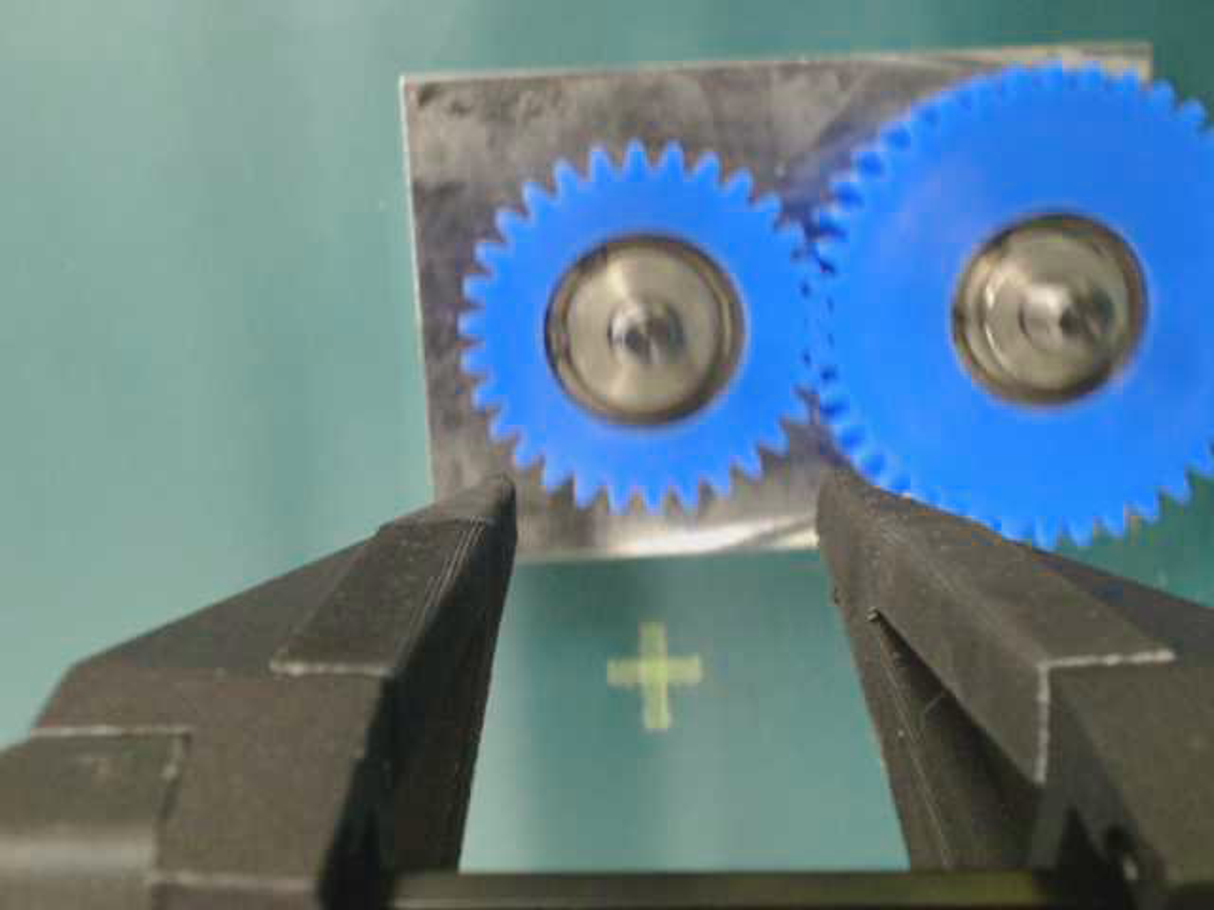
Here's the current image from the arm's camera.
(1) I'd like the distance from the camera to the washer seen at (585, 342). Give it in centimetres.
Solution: 21.4 centimetres.
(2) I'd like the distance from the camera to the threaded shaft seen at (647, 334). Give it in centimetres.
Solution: 20.1 centimetres.
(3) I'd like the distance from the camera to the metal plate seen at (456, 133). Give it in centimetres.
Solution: 24.6 centimetres.
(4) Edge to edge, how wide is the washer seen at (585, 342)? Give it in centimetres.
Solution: 3.5 centimetres.
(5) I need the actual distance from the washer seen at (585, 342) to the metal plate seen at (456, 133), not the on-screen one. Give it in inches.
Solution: 2.4 inches.
